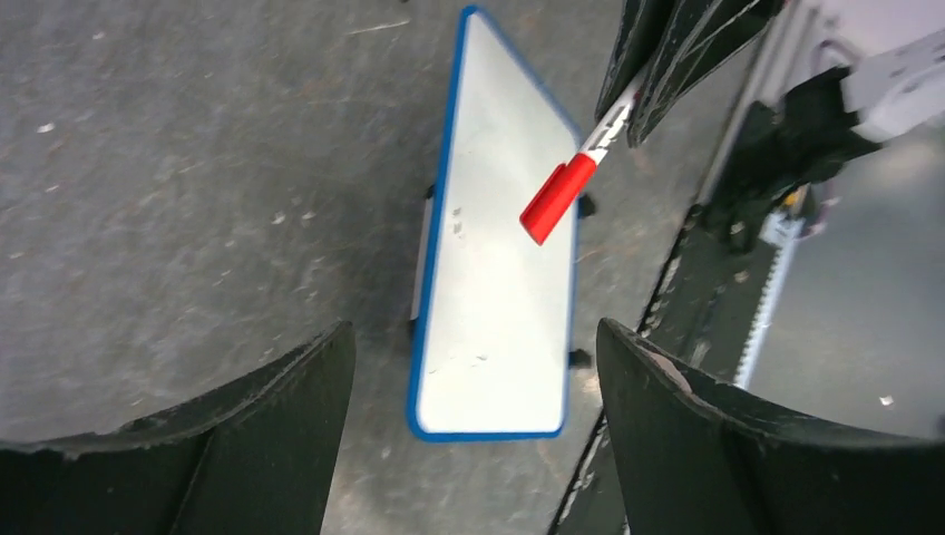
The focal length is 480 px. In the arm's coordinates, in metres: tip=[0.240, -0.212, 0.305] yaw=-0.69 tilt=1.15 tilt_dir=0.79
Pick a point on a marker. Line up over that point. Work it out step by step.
Marker: pixel (565, 183)
Going straight down, the gripper lands at: (430, 359)
Gap right in the picture ≈ 0.042 m
Gap up in the picture ≈ 0.063 m
Picture right, in the arm's axes = (cos(yaw), sin(yaw)) = (cos(-0.69), sin(-0.69)) = (0.771, -0.637)
Picture up, in the arm's axes = (-sin(yaw), cos(yaw)) = (0.637, 0.771)
Move = gap right × picture right + gap up × picture up = 0.042 × (0.771, -0.637) + 0.063 × (0.637, 0.771) = (0.073, 0.022) m
New position = tip + move = (0.240, -0.212) + (0.073, 0.022) = (0.313, -0.190) m
Distance to move = √(0.073² + 0.022²) = 0.076 m
Lined up already (within 0.02 m)? 0.076 ≥ 0.02, so no
